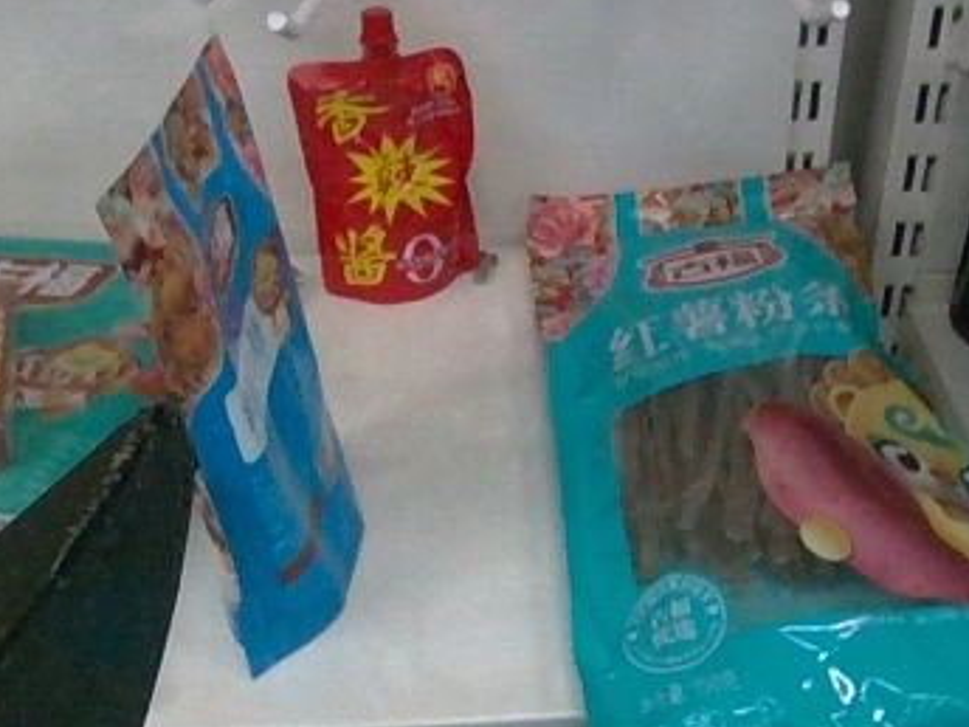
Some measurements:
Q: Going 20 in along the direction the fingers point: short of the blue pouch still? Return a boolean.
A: False
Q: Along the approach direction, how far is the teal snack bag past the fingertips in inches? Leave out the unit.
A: 10.6
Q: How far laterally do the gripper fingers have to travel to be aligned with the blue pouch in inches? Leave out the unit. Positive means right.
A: -4.7
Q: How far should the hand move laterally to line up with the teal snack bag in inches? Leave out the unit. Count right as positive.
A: +3.9
